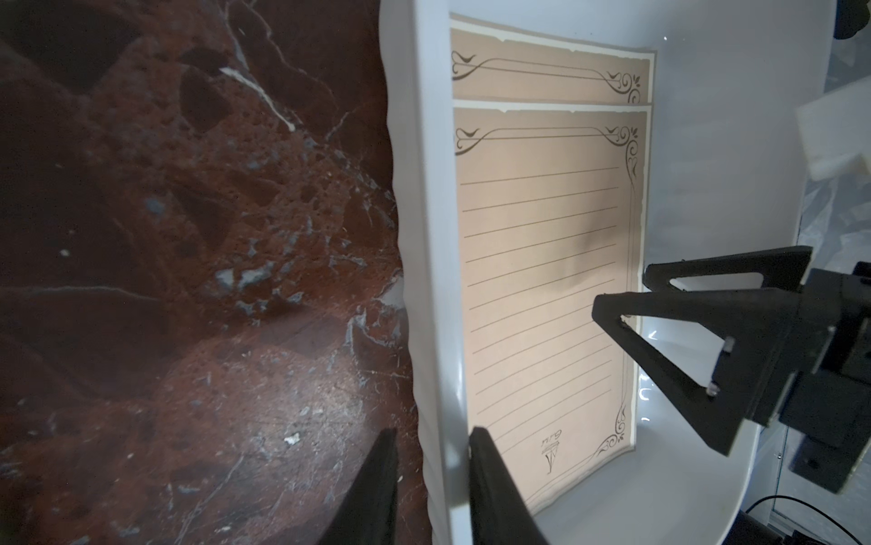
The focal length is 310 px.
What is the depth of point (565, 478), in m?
0.226
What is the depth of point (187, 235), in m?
0.107
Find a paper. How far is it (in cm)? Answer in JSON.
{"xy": [551, 165], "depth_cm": 17.1}
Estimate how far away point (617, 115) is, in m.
0.189
